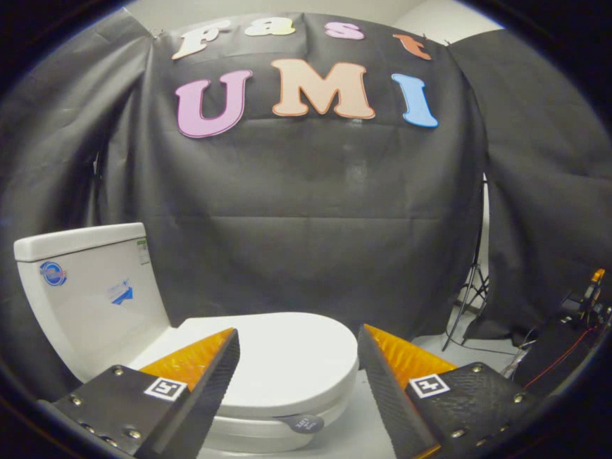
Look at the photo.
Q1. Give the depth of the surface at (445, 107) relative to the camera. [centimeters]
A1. 70.1

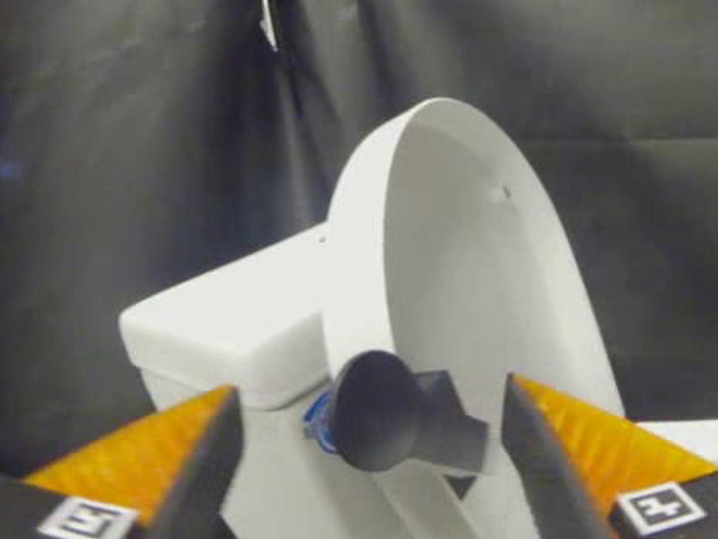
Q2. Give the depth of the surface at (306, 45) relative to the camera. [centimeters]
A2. 64.3

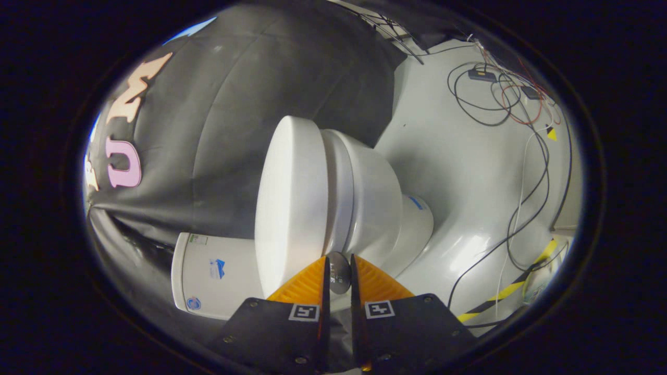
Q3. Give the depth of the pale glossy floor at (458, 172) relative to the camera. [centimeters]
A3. 39.3

